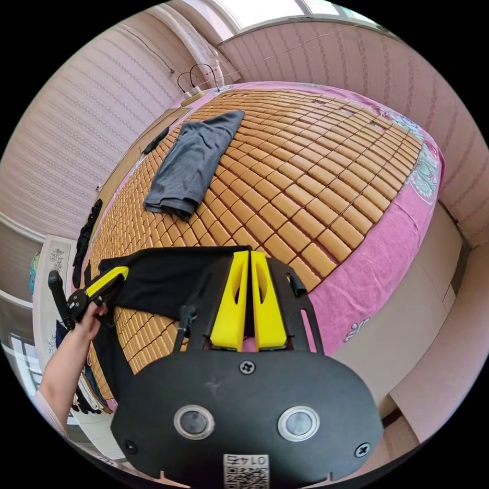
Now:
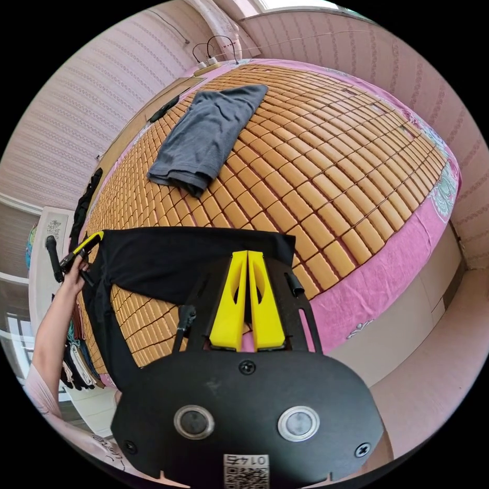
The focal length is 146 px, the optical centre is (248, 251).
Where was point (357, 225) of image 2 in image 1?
[332, 225]
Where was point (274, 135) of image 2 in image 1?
[250, 156]
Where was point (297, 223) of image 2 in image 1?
[273, 232]
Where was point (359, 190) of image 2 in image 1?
[331, 192]
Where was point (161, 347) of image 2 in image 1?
hidden
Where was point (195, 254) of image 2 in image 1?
[187, 272]
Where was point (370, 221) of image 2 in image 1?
[345, 218]
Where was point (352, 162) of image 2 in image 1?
[322, 167]
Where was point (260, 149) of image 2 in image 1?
[238, 171]
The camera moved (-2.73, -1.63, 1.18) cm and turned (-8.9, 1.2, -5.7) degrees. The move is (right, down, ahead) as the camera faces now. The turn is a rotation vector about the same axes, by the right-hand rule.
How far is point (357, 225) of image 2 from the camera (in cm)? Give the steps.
Match in image 1: (332, 225)
Lens distortion: too large to triangulate
Depth by eye ≈ 14.9 cm
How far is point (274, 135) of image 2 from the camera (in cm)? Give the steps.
Match in image 1: (250, 156)
Lens distortion: too large to triangulate
Depth by eye ≈ 20.8 cm
